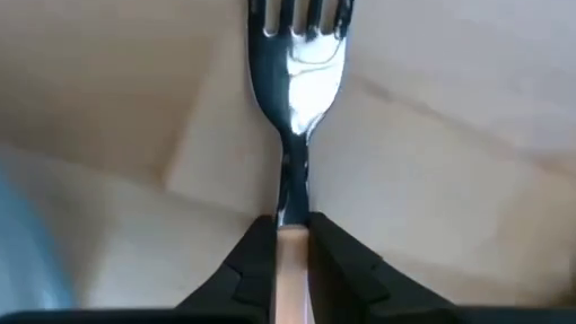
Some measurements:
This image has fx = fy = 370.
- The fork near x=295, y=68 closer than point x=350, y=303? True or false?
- False.
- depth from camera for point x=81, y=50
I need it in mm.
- About 85 millimeters.
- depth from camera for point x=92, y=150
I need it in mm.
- About 95 millimeters.
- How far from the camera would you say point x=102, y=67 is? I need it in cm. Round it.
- About 9 centimeters.
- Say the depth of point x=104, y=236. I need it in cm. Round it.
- About 11 centimeters.
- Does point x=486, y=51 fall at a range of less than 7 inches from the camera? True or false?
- True.
